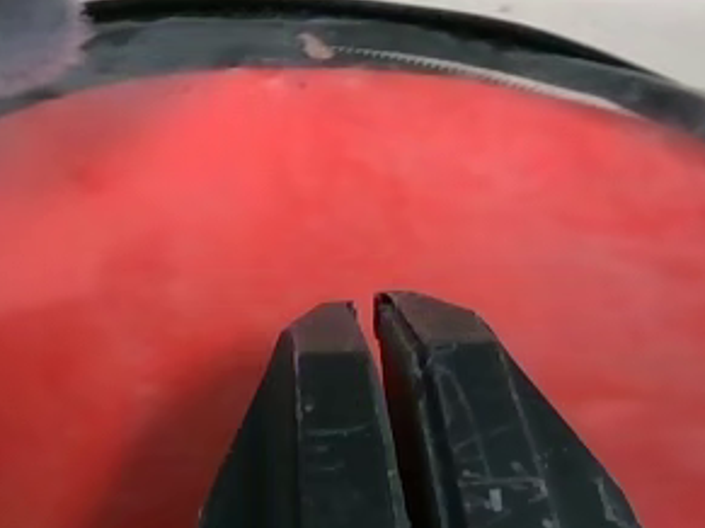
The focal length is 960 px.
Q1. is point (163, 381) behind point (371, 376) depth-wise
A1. Yes

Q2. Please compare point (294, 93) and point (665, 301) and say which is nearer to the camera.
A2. Point (665, 301)

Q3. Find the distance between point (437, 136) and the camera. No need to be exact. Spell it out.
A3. Sixteen centimetres

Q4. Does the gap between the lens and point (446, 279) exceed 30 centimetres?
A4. No

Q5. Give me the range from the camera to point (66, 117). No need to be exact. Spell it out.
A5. Fifteen centimetres

